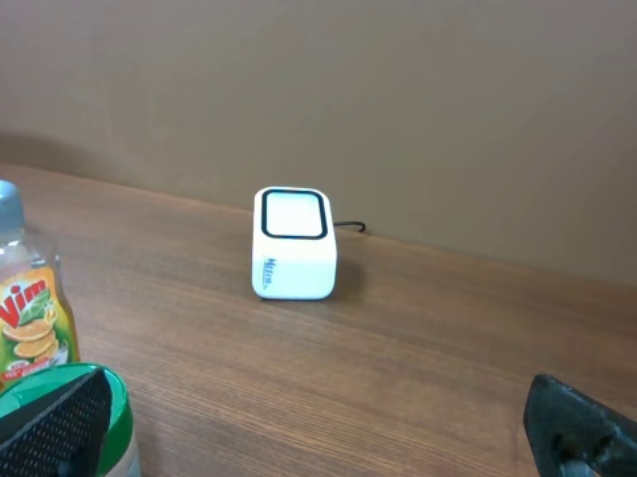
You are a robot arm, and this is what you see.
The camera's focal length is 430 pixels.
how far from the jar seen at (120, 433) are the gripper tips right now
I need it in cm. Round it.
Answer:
17 cm.
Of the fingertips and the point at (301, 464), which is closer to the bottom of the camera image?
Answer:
The point at (301, 464).
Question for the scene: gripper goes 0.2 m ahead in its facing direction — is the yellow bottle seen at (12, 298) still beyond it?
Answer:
No.
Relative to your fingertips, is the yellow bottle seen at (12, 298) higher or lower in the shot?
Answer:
Higher.
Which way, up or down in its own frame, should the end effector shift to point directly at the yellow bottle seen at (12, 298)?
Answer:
Down.
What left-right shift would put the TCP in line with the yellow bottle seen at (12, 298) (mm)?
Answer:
Left 192 mm.
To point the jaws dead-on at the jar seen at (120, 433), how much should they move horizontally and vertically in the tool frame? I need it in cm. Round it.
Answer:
Left 10 cm, down 11 cm.
